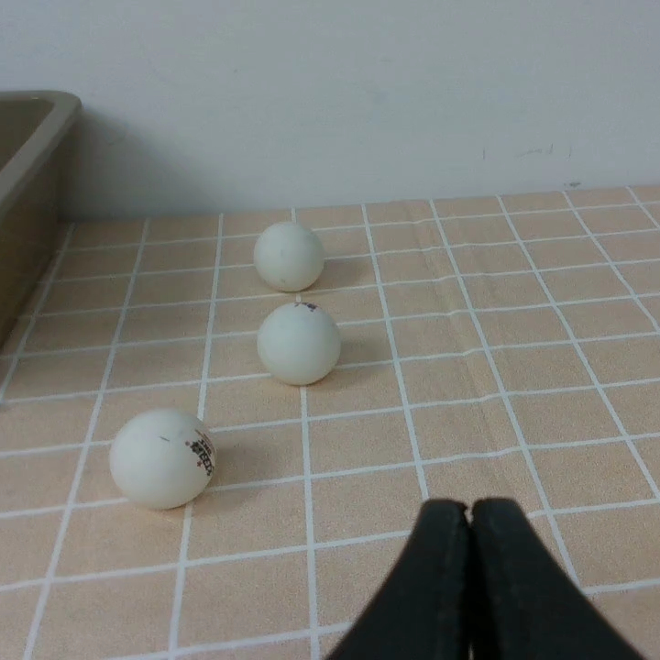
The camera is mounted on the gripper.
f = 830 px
- What's the ball @ (x=161, y=450)'s width?
[A] 5.0 inches
[B] 2.7 inches
[C] 1.5 inches
[D] 0.8 inches
- C
- What distance separates the ball @ (x=161, y=450) from the camera?
[A] 5.8 inches
[B] 12.4 inches
[C] 26.8 inches
[D] 57.8 inches
- B
